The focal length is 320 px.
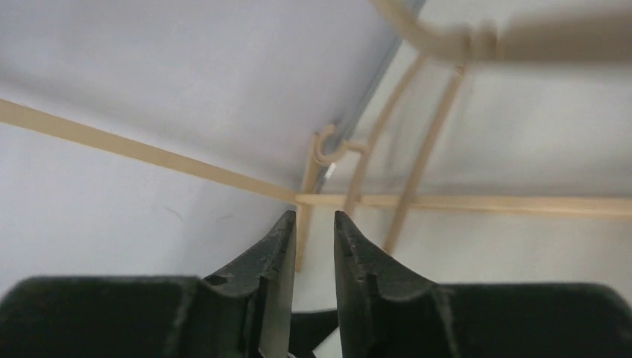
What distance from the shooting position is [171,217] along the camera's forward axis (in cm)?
58.0

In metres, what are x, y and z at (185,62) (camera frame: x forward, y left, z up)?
(0.476, 0.199, 0.174)

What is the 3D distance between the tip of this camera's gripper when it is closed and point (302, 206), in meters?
0.477

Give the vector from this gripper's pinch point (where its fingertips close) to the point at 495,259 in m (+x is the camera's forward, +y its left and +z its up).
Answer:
(0.225, -0.210, -0.078)

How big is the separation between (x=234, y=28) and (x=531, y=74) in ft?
1.367

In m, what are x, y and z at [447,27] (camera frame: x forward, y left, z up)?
(0.502, -0.202, 0.239)

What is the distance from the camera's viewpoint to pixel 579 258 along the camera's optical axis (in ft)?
1.052

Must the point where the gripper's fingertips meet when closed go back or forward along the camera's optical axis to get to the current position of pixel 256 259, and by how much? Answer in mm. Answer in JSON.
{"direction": "back", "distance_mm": 61}

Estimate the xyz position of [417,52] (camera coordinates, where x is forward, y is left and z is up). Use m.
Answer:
(0.532, -0.164, 0.210)

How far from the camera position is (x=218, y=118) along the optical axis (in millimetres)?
542

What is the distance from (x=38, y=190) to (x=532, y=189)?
0.650m

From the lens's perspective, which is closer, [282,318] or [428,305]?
[428,305]

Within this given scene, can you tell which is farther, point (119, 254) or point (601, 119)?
point (119, 254)

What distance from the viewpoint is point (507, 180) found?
385 mm

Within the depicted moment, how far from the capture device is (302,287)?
593 mm

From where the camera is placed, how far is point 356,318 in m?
0.072

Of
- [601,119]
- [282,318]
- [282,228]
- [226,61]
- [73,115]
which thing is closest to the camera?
[282,318]

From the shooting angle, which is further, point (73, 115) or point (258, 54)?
point (258, 54)

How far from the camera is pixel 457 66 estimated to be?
0.471 metres

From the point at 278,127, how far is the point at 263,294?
565mm

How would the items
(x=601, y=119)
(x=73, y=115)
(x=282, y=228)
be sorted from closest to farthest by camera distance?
(x=282, y=228) → (x=601, y=119) → (x=73, y=115)

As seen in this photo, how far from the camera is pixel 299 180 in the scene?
0.692m

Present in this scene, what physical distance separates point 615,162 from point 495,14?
0.254 meters

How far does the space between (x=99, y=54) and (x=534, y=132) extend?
0.557 m

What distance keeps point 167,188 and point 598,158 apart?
0.594 metres

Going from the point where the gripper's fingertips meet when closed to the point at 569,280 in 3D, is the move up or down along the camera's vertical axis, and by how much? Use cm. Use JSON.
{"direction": "down", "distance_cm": 8.5}

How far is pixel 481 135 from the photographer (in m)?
0.422
